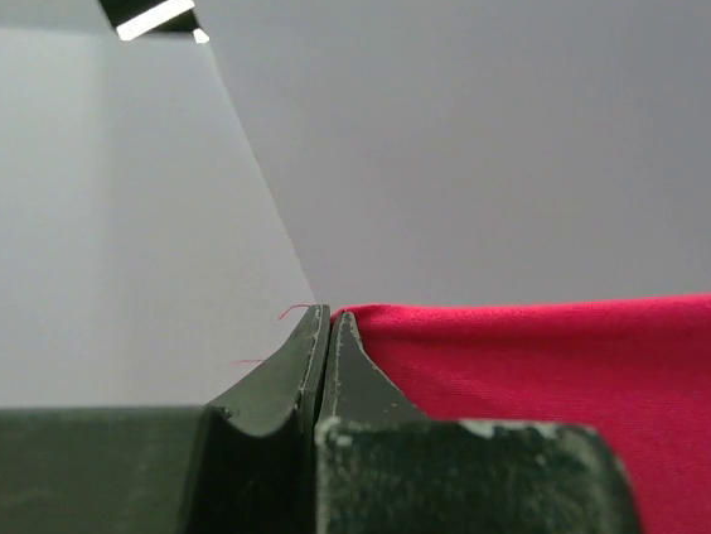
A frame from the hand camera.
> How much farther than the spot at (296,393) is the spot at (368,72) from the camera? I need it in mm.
499 mm
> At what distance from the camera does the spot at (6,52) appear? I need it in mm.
473 mm
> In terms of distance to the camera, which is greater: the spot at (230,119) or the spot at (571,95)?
The spot at (230,119)
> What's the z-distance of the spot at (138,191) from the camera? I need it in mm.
529 mm
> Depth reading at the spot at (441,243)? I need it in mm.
637 mm
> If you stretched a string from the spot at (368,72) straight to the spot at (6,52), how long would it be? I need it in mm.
374 mm
